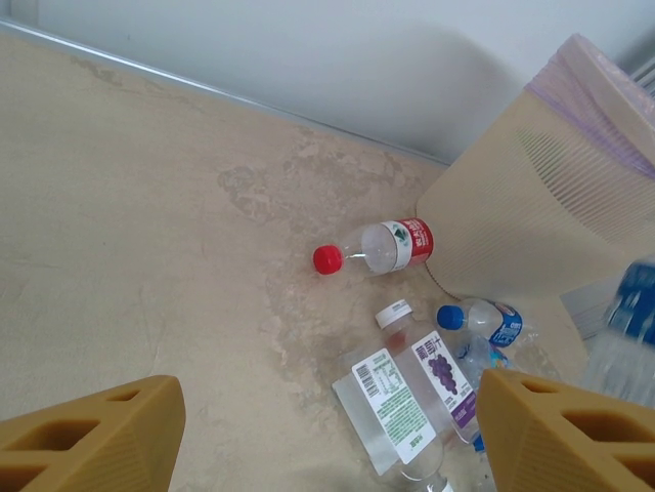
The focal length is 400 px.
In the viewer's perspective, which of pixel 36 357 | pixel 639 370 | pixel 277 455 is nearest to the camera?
pixel 639 370

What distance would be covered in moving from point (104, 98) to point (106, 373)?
30.1 centimetres

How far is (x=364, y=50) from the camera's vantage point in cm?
63.8

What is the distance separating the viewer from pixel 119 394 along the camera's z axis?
3.21 inches

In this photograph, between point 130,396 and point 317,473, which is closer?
point 130,396

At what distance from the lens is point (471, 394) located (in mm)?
427

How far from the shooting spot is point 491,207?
0.498 meters

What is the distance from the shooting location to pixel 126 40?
54.7 centimetres

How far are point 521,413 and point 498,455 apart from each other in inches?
0.66

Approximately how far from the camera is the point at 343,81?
67.9 centimetres

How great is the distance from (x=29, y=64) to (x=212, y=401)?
388 mm

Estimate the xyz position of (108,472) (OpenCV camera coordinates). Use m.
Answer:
(-0.035, 0.037, 0.065)

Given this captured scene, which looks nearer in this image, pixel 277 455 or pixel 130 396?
pixel 130 396

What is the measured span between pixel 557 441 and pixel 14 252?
368 mm

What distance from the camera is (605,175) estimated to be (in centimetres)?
39.5

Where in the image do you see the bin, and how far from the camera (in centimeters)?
(543, 215), 44.8 centimeters

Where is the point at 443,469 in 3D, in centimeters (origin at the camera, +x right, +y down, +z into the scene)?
(12.3, 23.2, 40.6)

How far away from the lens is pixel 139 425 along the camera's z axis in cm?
7.5
